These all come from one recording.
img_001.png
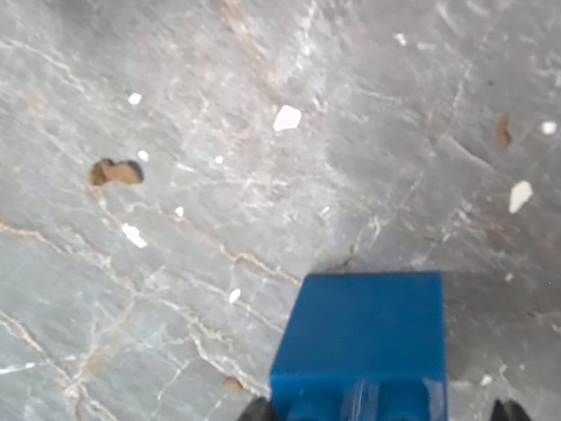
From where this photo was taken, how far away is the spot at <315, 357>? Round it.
10 cm.
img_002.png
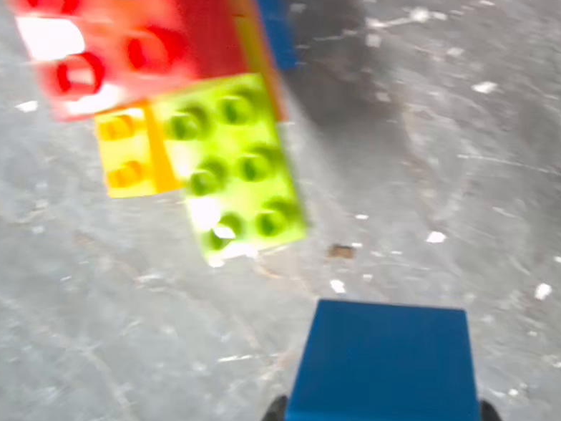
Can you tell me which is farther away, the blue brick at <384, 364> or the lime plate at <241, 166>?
The lime plate.
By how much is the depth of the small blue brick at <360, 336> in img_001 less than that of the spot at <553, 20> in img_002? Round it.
6 cm.
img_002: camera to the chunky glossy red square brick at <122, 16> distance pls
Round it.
10 cm.
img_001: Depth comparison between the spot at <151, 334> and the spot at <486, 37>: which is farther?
The spot at <151, 334>.
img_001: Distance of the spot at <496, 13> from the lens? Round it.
8 cm.
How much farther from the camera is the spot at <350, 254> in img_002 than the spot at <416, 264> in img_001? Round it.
10 cm.
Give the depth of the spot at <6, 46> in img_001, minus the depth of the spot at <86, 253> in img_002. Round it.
-13 cm.
